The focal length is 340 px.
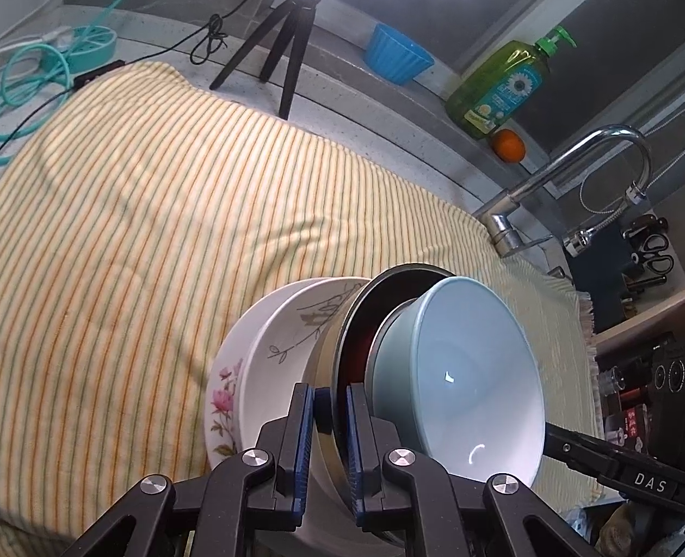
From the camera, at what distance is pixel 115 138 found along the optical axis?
0.745 feet

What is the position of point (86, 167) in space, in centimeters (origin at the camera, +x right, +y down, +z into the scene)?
(-20.4, -9.5, 20.1)

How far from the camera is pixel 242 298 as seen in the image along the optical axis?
22.6cm

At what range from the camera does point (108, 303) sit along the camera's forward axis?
0.176 m

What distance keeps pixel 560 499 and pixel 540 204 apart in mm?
583

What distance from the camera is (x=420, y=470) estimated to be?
0.071 meters

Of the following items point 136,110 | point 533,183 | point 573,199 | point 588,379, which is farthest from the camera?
point 573,199

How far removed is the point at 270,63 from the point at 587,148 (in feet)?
1.507

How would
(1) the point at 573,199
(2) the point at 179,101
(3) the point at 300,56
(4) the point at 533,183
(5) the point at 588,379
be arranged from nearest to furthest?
(2) the point at 179,101, (3) the point at 300,56, (4) the point at 533,183, (5) the point at 588,379, (1) the point at 573,199

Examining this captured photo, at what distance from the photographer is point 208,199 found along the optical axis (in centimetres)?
25.0

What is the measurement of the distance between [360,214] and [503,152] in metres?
0.421

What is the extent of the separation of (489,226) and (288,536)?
477 millimetres

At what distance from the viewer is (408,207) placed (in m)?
0.400

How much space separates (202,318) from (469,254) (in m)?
0.347

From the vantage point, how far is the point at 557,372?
0.440 metres

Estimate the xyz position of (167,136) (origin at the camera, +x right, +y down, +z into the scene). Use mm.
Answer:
(-159, -135, 259)

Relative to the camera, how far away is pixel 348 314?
0.133 m

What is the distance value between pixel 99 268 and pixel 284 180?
0.186 meters

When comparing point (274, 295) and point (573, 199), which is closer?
point (274, 295)

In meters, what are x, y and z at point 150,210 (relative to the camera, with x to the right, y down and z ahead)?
(-0.143, -0.053, 0.218)

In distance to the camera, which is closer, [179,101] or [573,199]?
[179,101]

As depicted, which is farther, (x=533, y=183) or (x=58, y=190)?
(x=533, y=183)

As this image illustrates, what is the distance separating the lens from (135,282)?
19.2cm
